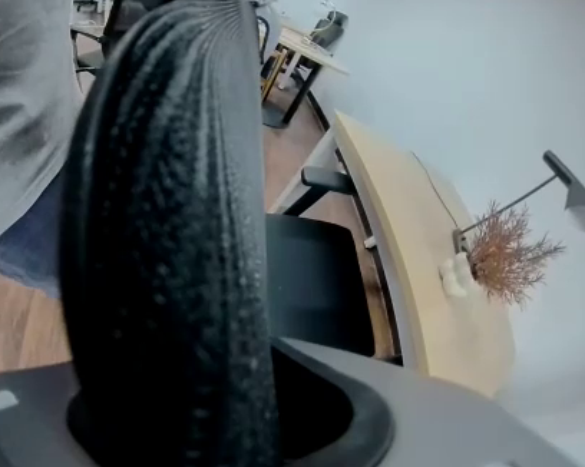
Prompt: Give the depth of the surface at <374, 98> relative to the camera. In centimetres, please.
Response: ~176.1 centimetres

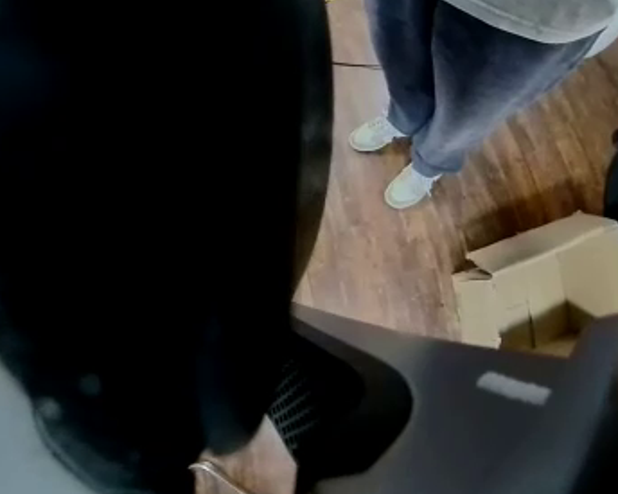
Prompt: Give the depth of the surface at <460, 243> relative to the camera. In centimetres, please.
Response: ~90.5 centimetres

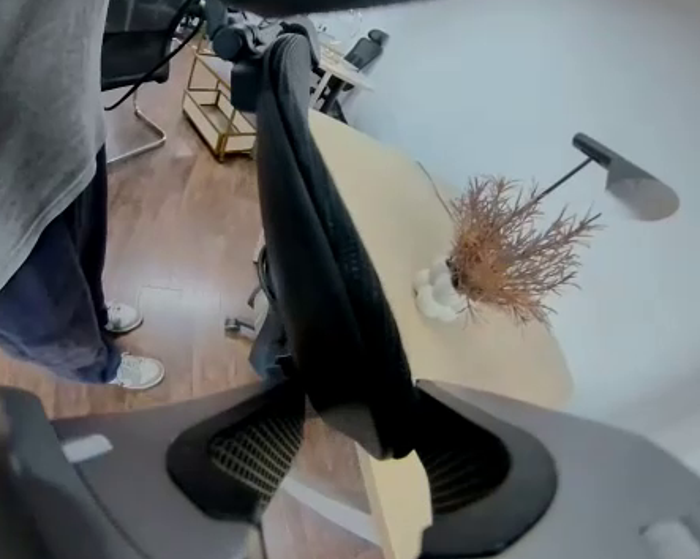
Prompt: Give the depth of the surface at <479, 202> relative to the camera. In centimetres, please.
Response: ~29.0 centimetres

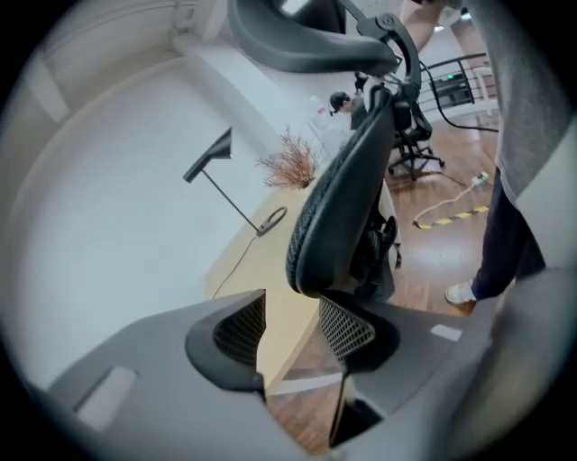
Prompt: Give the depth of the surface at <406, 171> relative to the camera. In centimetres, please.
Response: ~125.3 centimetres

